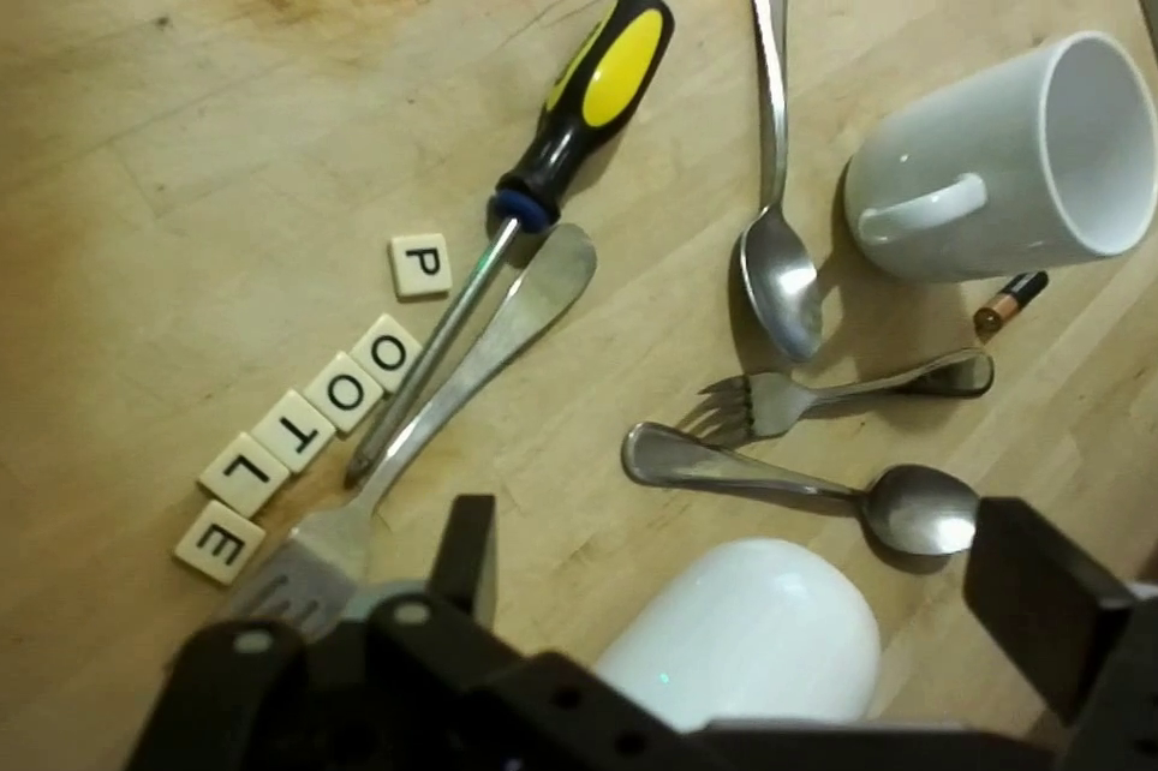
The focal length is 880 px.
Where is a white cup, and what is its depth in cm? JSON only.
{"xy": [1003, 178], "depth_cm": 31.2}
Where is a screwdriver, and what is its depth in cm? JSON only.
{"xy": [602, 82], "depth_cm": 29.5}
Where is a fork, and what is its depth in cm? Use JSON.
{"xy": [752, 406], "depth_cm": 35.6}
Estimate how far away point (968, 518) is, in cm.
39.3
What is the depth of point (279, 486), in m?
0.26
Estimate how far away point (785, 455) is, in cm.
36.9
